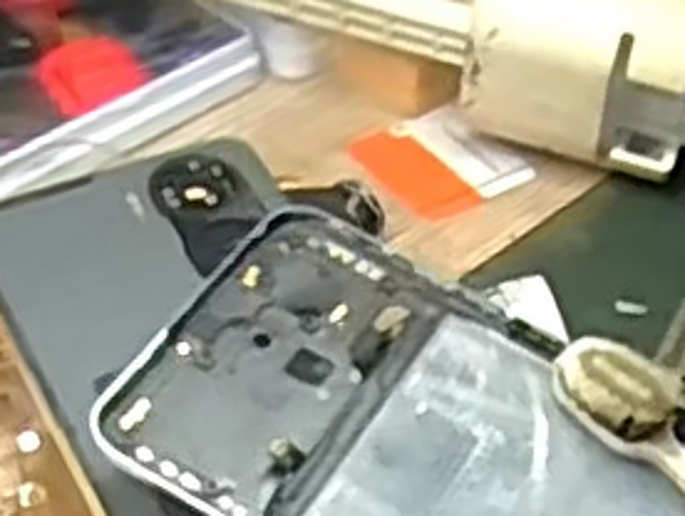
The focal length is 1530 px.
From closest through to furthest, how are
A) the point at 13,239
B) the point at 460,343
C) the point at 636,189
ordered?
the point at 460,343
the point at 13,239
the point at 636,189

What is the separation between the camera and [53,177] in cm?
39.9

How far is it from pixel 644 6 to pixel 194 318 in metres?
0.147

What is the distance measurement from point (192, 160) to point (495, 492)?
13.4 centimetres

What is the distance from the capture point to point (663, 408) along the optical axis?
29.7 cm

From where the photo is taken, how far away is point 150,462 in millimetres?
297

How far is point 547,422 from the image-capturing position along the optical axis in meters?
0.307

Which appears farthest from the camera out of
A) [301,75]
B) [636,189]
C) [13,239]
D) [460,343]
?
[301,75]

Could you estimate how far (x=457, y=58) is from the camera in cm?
41.0

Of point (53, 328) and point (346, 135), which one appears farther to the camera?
point (346, 135)

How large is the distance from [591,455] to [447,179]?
0.133 m

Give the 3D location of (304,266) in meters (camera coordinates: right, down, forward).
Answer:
(-0.008, 0.002, 0.333)

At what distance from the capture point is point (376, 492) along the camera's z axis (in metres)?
0.292

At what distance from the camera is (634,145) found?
1.351 ft

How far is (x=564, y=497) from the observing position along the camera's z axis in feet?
0.977

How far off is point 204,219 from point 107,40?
0.102 meters

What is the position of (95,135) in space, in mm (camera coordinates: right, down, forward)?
(-65, -32, 410)

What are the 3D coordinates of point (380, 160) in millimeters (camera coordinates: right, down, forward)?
(11, -27, 426)

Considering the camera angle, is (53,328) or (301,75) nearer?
(53,328)

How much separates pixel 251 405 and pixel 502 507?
55 millimetres

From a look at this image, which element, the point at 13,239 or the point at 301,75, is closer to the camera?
the point at 13,239

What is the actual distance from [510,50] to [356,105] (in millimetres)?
66

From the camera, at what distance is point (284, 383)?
31.4 centimetres
